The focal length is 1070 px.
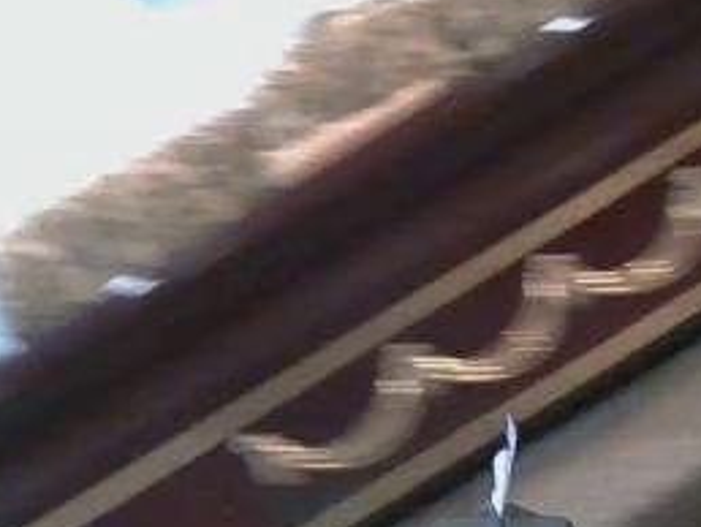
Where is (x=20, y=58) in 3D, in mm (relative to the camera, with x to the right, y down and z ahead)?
(-832, -519, 2810)

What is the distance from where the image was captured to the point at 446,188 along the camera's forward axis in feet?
2.077

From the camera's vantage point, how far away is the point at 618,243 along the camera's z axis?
64.3 centimetres

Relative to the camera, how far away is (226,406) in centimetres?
62.8

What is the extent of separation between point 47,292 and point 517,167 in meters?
2.017

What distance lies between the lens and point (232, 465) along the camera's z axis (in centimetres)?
63.4

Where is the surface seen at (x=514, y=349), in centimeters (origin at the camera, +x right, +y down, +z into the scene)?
(10.1, 5.3, 64.3)

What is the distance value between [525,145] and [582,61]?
60mm

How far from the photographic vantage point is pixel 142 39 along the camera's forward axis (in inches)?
111.44

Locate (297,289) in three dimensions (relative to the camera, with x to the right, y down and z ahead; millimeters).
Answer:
(-30, 16, 632)

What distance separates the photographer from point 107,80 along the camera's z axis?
9.289 feet

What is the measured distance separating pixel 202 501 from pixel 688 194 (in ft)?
1.136

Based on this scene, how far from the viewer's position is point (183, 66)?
2840 millimetres

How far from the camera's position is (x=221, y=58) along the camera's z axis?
2.840 meters

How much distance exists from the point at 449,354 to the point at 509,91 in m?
0.161

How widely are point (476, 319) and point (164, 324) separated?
0.599 ft

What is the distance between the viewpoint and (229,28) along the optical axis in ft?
9.282
